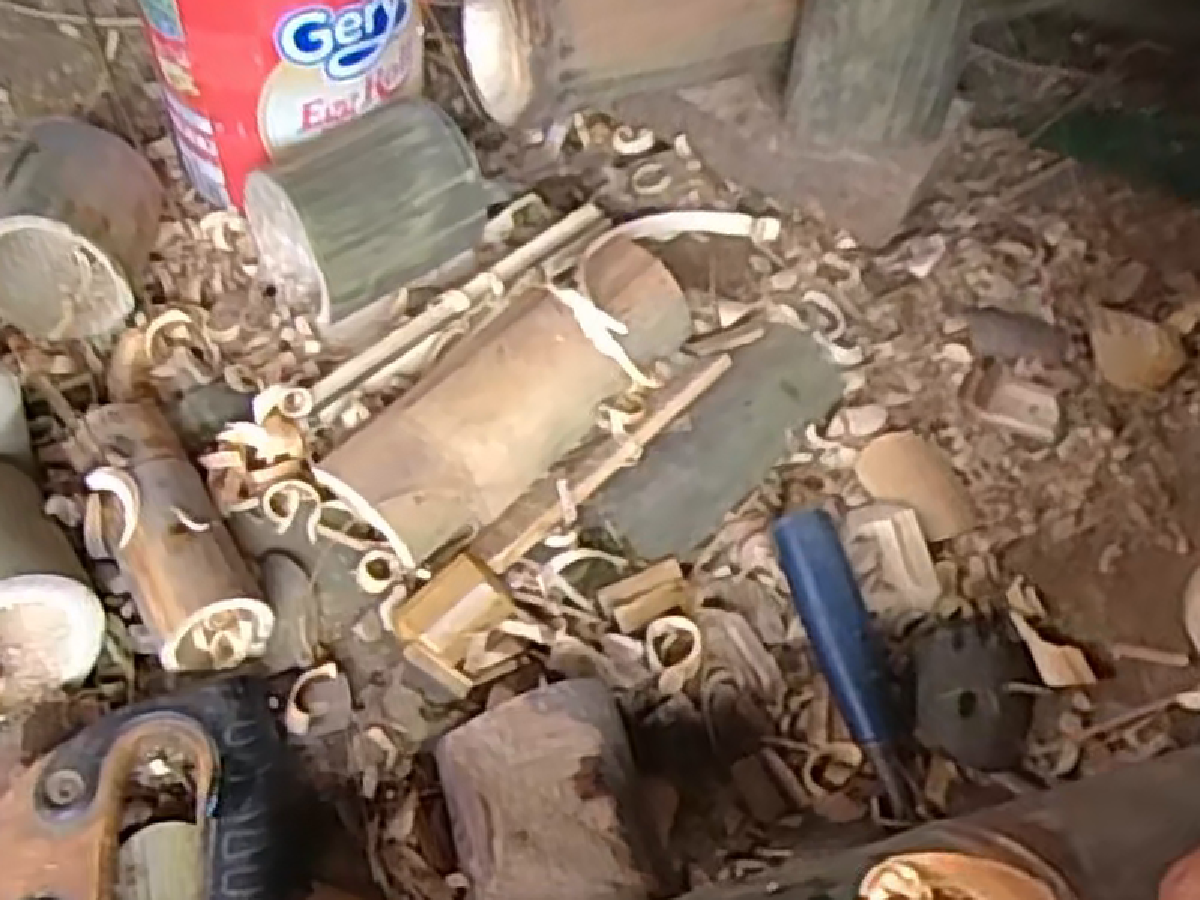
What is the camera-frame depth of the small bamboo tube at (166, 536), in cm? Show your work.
Edges: (91, 409), (235, 667)
Real span across the line of sight ≈ 11.6 cm
Span in the image = √((235 - 91)² + (667 - 409)²) = 295 px
Focal length ≈ 1180 px
Distance from the camera = focal length × real span / span in the image = 1180 × 11.6 / 295 = 46.4 cm
